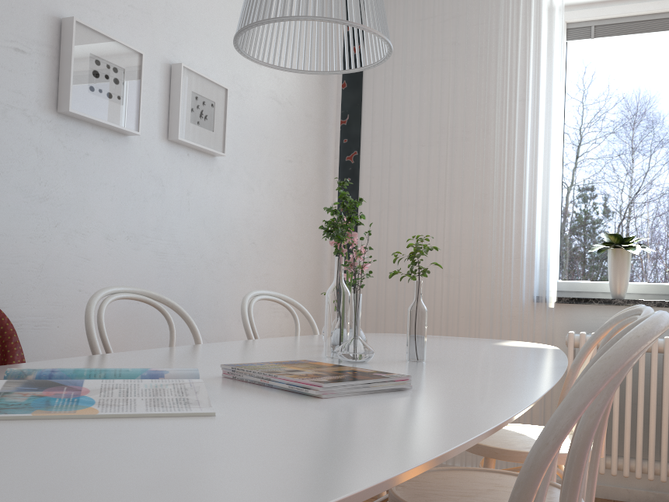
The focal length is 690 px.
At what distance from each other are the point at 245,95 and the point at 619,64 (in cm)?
194

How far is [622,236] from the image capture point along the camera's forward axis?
3.46 metres

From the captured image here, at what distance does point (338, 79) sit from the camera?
12.7 feet

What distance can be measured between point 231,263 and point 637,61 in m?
2.29

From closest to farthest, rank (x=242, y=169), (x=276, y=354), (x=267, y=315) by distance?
(x=276, y=354) < (x=242, y=169) < (x=267, y=315)

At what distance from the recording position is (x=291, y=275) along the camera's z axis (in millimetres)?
3378

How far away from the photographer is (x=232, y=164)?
9.44 ft

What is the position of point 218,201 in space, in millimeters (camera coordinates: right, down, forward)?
(-465, -197, 2783)

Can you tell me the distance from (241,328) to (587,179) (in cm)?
194

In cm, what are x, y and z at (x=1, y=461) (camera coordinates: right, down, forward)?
(-29, 18, 59)

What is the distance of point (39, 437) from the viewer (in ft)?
2.24

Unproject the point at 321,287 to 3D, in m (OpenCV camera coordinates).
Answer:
(-0.07, 0.20, 3.70)

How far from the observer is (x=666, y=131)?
11.2 ft

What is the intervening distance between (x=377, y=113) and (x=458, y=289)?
1.02 meters

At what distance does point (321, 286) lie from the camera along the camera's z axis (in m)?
3.70

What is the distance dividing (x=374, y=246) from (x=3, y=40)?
7.09ft

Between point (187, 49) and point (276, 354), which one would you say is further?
point (187, 49)

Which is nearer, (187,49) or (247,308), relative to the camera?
(247,308)

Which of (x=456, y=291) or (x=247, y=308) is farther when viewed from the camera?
(x=456, y=291)

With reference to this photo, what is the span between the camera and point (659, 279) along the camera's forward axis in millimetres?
3382

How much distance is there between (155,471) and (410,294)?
303 centimetres

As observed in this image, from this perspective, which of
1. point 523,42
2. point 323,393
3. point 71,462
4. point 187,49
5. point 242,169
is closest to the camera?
point 71,462

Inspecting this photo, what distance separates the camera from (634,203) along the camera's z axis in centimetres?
345
